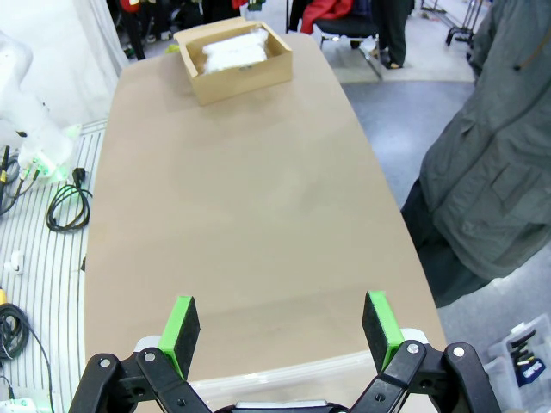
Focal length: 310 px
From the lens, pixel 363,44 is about 243.5 cm away.
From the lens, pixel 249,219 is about 55.1 cm away.
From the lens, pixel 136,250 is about 52.5 cm away.
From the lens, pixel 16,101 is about 56.4 cm away.
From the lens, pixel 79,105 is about 175.3 cm away.
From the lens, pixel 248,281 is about 49.4 cm away.
